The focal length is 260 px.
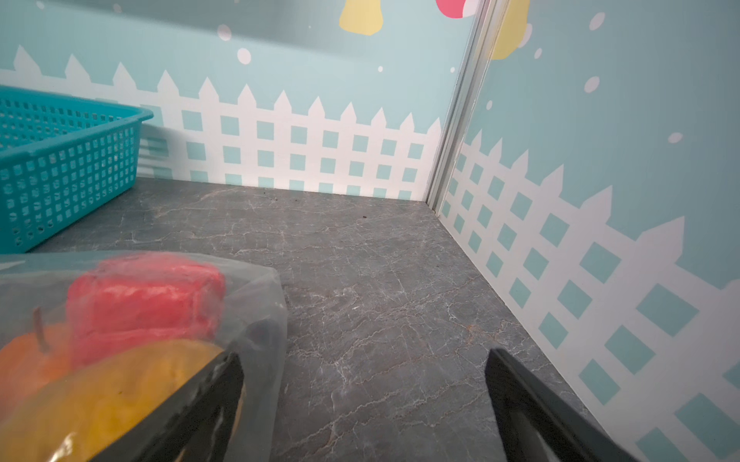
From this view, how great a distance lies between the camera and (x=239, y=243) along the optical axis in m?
0.336

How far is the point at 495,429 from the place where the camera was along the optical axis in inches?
8.02

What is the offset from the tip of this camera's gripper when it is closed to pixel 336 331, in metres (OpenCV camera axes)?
(-0.025, 0.050, 0.159)

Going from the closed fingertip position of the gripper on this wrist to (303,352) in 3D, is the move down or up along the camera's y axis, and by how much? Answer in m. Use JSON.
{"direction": "down", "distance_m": 0.058}

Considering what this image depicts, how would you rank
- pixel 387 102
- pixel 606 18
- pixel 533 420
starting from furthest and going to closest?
1. pixel 387 102
2. pixel 606 18
3. pixel 533 420

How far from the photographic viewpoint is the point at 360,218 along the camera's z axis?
44.9 cm

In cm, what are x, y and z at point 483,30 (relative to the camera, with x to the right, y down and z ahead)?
(20.3, -30.4, 43.9)

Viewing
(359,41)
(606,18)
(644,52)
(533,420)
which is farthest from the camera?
(359,41)

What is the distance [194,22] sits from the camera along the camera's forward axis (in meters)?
0.393

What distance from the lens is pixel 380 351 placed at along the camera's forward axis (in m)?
0.243

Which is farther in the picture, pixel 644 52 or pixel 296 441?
pixel 644 52

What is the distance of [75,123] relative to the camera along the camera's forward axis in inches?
14.89

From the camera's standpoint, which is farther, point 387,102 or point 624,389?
point 387,102

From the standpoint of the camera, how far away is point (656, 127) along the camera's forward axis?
0.757 feet

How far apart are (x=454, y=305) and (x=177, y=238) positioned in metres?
0.349

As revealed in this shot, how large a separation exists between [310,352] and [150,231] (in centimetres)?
25.8

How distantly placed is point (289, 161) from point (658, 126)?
499 mm

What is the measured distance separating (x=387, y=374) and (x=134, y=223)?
0.356 metres

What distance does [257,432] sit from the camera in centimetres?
17.6

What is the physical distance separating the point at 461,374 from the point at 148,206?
0.443 metres

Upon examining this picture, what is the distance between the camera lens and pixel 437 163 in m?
0.558

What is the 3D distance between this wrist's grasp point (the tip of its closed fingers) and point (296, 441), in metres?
0.129

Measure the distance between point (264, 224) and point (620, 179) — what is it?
42.3 centimetres

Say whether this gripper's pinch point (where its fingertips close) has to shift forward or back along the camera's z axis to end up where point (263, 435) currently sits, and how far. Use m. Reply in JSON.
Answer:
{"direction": "forward", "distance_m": 0.081}

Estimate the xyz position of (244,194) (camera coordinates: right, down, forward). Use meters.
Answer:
(-0.205, -0.043, 0.445)

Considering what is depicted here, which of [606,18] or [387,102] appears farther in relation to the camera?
[387,102]

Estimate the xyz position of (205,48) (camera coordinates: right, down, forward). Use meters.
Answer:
(-0.250, -0.256, 0.409)
